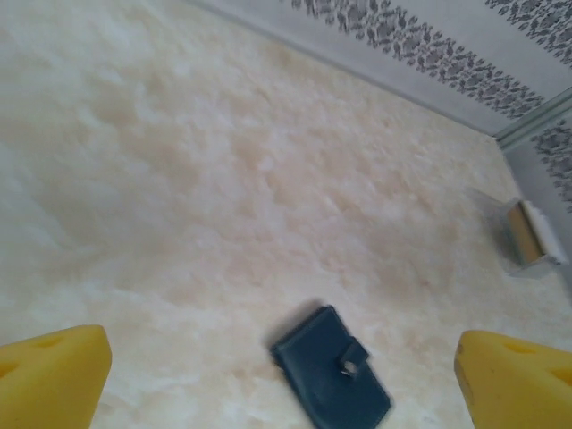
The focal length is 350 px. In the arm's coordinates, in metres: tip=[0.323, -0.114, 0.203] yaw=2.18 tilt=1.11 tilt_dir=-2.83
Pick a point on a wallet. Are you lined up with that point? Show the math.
Wallet: pixel (323, 361)
Going straight down, the gripper lands at: (138, 401)
Error right in the image ~ 0.138 m
Error up in the image ~ 0.035 m
Image right, in the arm's axes = (cos(yaw), sin(yaw)) = (cos(2.18), sin(2.18)) = (-0.572, 0.820)
Image up, in the arm's axes = (-sin(yaw), cos(yaw)) = (-0.820, -0.572)
Move = error right * image right + error up * image up = 0.138 * (-0.572, 0.820) + 0.035 * (-0.820, -0.572) = (-0.108, 0.093) m
Goal = tip + move = (0.323, -0.114) + (-0.108, 0.093) = (0.215, -0.021) m
Distance to move = sqrt((-0.108)**2 + 0.093**2) = 0.143 m
Lined up (within 0.02 m)? 0.143 >= 0.02, so no
